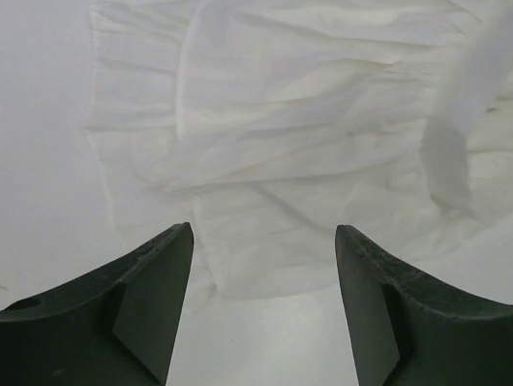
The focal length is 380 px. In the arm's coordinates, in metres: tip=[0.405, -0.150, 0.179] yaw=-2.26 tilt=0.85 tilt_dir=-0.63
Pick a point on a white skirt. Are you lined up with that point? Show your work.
White skirt: pixel (262, 107)
Where the gripper would land if lowered straight down: (283, 202)
Offset right in the image ≈ -0.015 m
Offset up in the image ≈ 0.077 m
Image right, in the arm's axes = (cos(yaw), sin(yaw)) = (cos(-2.26), sin(-2.26)) = (-0.636, -0.772)
Image up, in the arm's axes = (-sin(yaw), cos(yaw)) = (0.772, -0.636)
Move = offset right × image right + offset up × image up = -0.015 × (-0.636, -0.772) + 0.077 × (0.772, -0.636) = (0.069, -0.037) m
New position = tip + move = (0.405, -0.150) + (0.069, -0.037) = (0.474, -0.187) m
Distance to move = √(0.069² + (-0.037)²) = 0.078 m
Lined up (within 0.02 m)? 0.078 ≥ 0.02, so no
